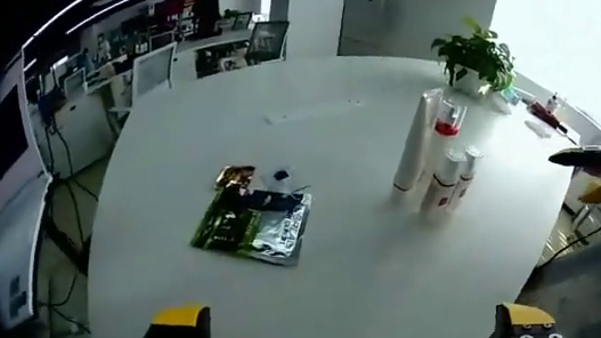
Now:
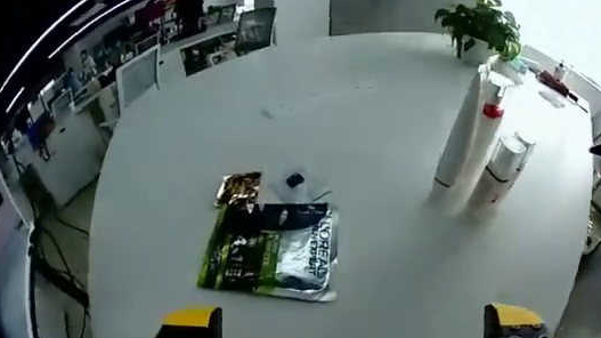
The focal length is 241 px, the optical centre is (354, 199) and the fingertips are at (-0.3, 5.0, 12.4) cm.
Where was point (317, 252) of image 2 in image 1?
[288, 228]
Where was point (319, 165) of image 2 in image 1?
[304, 165]
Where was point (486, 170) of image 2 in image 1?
[433, 177]
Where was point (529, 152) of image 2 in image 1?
[476, 164]
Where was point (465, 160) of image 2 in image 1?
[419, 169]
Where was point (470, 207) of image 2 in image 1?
[422, 209]
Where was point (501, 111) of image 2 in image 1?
[455, 130]
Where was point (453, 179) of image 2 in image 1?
[408, 184]
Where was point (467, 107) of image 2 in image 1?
[417, 123]
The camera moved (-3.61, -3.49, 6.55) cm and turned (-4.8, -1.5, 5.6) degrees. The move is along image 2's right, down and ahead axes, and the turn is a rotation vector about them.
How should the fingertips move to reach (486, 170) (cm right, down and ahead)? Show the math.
Match in image 1: (433, 177)
Lens distortion: too large to triangulate
Depth ≈ 23.5 cm
Right of the camera ≈ 14.5 cm
Down from the camera ≈ -3.2 cm
Offset = (right, down, depth) - fingertips = (14.5, -3.2, 23.5) - (-0.3, 5.0, 12.4) = (14.8, -8.2, 11.1) cm
If I closed now, would that point be between the fingertips? no
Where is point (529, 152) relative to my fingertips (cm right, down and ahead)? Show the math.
Match in image 1: (476, 164)
Lens distortion: too large to triangulate
Depth ≈ 22.2 cm
Right of the camera ≈ 20.4 cm
Down from the camera ≈ -5.5 cm
Offset = (right, down, depth) - fingertips = (20.4, -5.5, 22.2) - (-0.3, 5.0, 12.4) = (20.7, -10.5, 9.8) cm
If I closed now, would that point be between the fingertips? no
